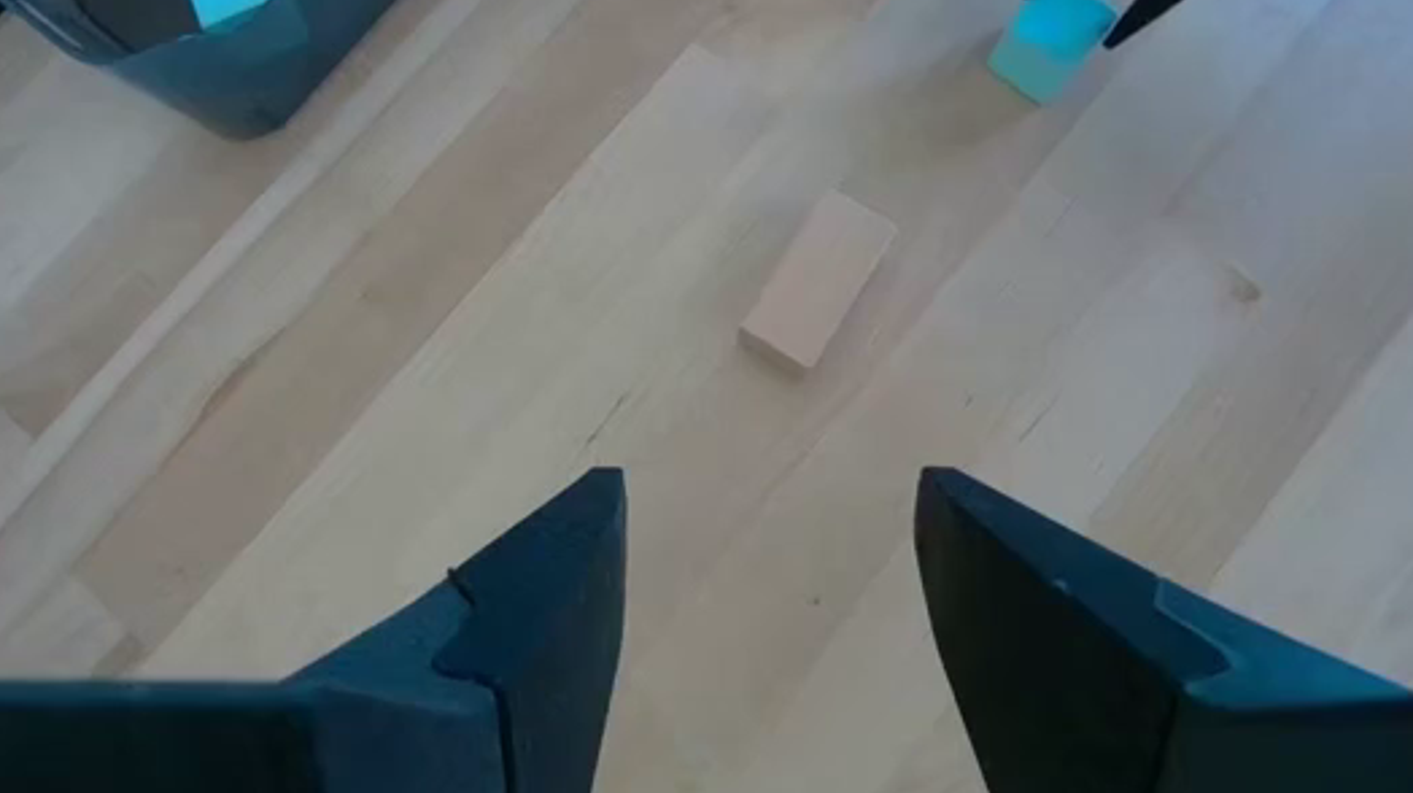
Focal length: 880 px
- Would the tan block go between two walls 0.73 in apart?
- Nope.
